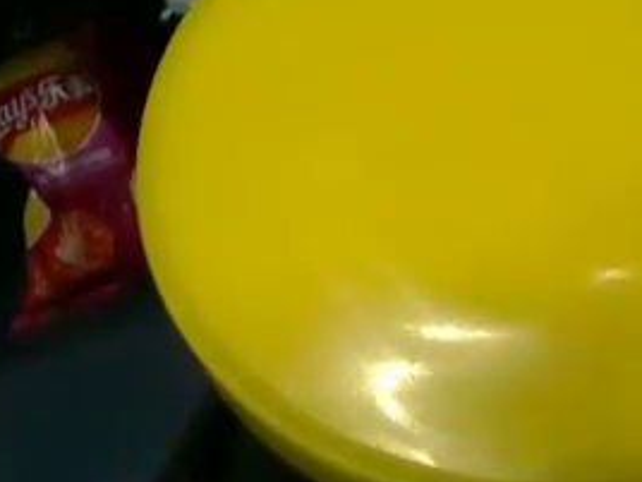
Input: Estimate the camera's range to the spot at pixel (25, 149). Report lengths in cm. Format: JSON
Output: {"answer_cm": 51.8}
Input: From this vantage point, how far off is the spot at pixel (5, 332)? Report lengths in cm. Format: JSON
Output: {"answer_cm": 55.9}
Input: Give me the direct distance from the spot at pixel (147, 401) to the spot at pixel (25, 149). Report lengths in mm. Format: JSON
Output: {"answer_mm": 183}
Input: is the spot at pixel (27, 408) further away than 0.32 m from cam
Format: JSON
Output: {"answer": true}
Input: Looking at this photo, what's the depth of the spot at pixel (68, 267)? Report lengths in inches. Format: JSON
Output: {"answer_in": 20.9}
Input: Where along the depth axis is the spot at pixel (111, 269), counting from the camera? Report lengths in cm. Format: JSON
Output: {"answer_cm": 53.5}
